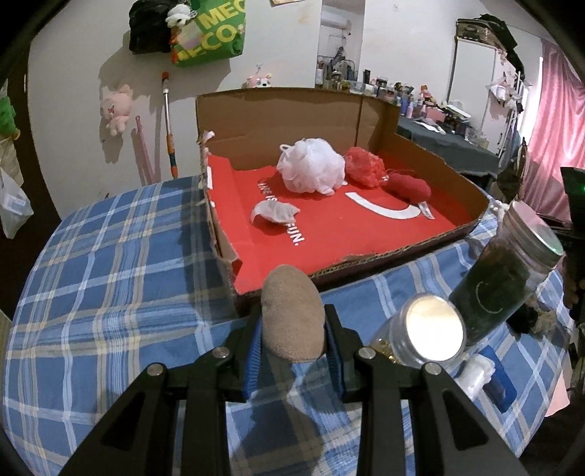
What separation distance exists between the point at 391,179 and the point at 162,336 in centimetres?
36.5

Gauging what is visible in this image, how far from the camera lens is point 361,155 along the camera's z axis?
31.6cm

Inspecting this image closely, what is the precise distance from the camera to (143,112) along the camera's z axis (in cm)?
78.2

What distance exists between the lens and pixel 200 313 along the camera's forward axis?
16.4 cm

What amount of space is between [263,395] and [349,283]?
0.111 meters

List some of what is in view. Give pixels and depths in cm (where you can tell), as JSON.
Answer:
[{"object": "silver lid", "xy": [431, 333], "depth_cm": 8.3}, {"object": "red plush", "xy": [408, 187], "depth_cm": 30.4}, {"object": "dark glass jar", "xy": [501, 282]}, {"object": "red pouf", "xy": [366, 167], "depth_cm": 31.4}, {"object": "white bath pouf", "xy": [311, 170], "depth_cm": 26.2}, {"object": "blue plaid table", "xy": [110, 275], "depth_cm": 18.1}]

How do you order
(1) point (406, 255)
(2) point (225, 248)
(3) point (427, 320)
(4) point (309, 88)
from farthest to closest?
(4) point (309, 88) > (1) point (406, 255) > (2) point (225, 248) > (3) point (427, 320)

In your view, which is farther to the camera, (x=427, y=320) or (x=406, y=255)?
(x=406, y=255)

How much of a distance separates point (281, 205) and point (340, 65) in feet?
13.374

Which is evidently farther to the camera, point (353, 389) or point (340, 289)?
point (340, 289)

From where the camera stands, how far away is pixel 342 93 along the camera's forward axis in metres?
0.306

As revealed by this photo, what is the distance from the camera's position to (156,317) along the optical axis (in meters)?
0.155

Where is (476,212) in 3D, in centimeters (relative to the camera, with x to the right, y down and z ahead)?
(27.8, -6.3, 25.3)

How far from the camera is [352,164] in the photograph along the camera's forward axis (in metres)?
0.327

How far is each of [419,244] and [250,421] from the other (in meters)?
0.198

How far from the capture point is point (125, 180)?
972 millimetres

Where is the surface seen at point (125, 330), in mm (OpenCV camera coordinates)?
(-140, 63, 142)

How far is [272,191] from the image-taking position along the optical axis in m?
0.303
